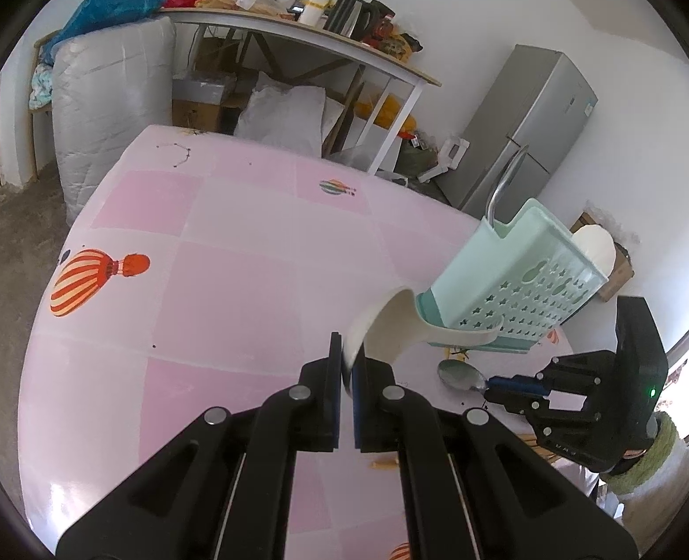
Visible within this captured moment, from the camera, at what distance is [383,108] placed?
1701 mm

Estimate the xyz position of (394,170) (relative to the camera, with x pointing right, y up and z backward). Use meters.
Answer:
(0.373, 0.823, -1.906)

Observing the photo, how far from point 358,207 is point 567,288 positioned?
25.8cm

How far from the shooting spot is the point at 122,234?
6.26 inches

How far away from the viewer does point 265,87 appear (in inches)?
38.51

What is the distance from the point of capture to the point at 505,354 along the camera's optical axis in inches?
10.40

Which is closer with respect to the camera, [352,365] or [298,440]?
[298,440]

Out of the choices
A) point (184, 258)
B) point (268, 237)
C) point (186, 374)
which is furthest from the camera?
point (268, 237)

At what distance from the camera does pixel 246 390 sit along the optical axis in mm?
139

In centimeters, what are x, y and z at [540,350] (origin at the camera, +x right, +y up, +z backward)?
(28.3, -10.4, -30.7)

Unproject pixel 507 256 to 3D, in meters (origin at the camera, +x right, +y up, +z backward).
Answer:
(0.114, 0.016, -0.164)

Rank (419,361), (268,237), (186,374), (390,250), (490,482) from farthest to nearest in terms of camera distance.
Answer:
1. (390,250)
2. (268,237)
3. (419,361)
4. (186,374)
5. (490,482)

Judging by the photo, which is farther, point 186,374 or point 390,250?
point 390,250

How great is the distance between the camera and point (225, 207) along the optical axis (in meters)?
0.231

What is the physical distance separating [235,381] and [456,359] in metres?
0.187

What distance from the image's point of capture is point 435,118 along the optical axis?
187.9 centimetres

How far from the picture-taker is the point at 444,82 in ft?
5.354

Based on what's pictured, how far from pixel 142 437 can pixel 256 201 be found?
0.756 feet

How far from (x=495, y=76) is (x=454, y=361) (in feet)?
8.235

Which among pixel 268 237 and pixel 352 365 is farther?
pixel 268 237

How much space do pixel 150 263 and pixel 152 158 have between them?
0.168 meters

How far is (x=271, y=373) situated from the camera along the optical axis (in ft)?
0.501

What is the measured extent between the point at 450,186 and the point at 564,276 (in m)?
2.123
